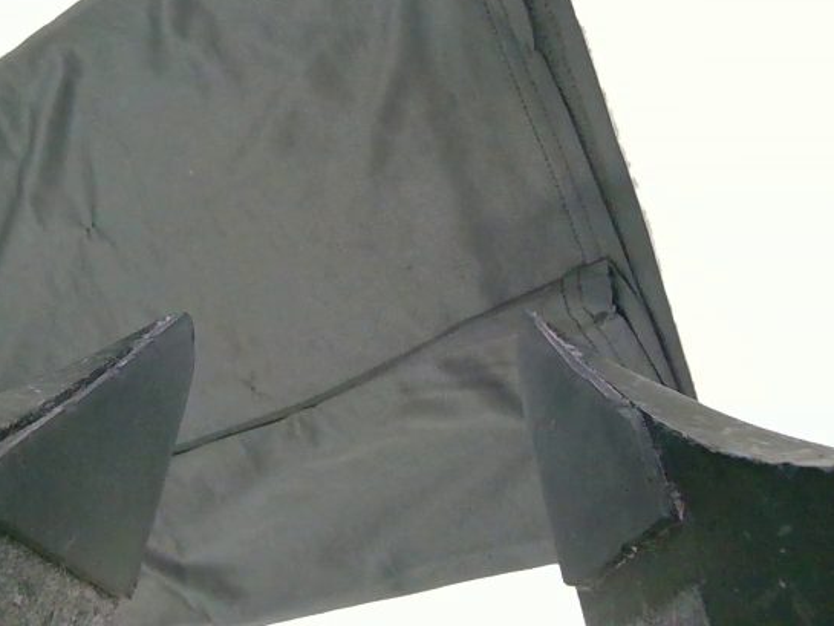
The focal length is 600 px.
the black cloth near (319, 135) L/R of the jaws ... Left.
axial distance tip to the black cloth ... 5 inches.
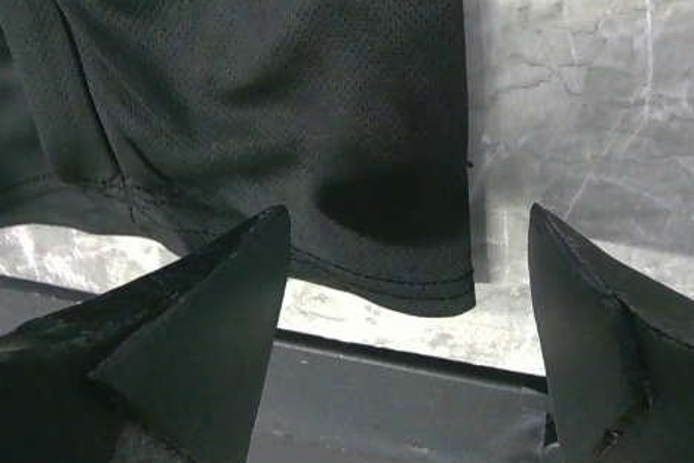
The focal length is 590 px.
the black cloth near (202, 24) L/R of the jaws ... Left.
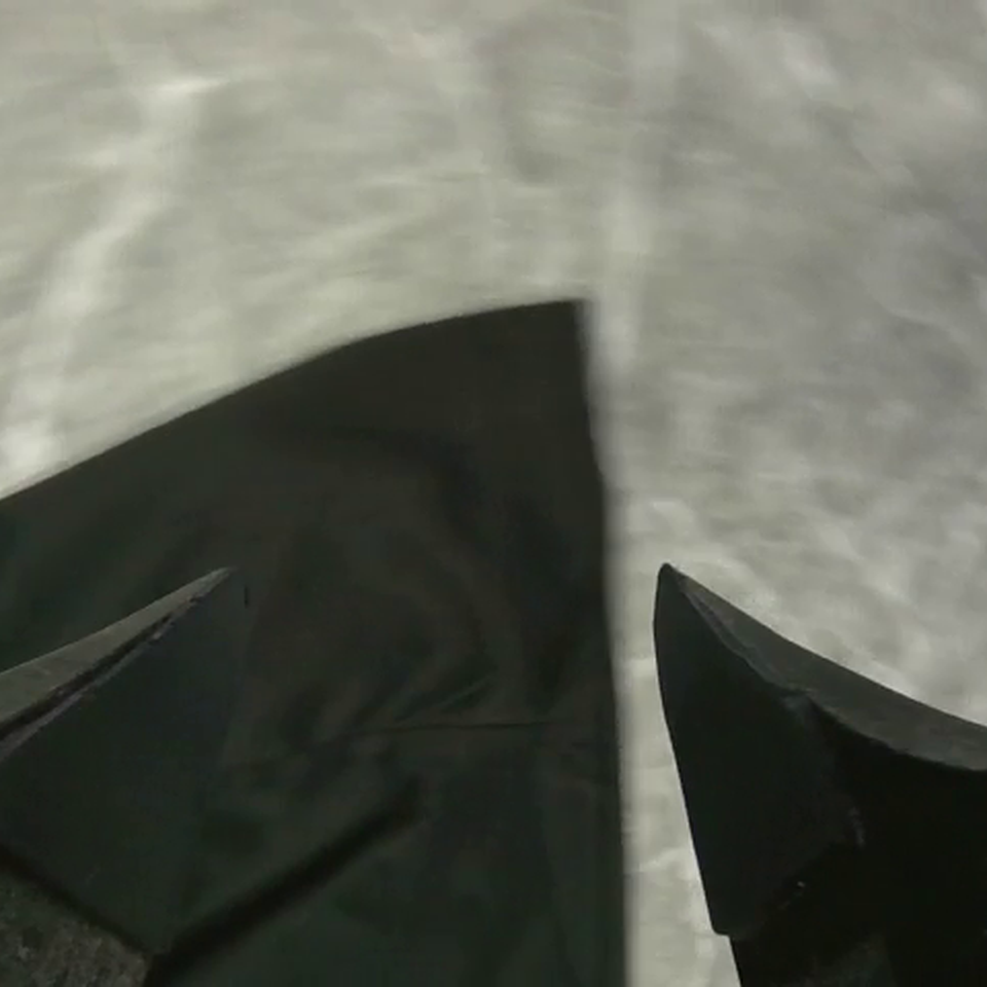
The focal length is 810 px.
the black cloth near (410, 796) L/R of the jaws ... Left.
